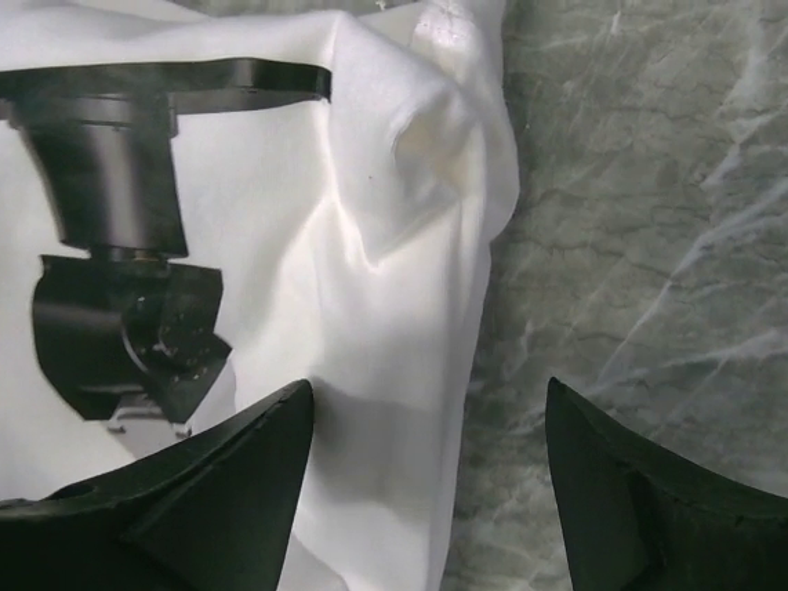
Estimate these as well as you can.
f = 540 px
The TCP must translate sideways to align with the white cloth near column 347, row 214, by 19 millimeters to the left.
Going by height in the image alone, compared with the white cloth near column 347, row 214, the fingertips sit lower.
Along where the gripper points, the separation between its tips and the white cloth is 25 millimeters.
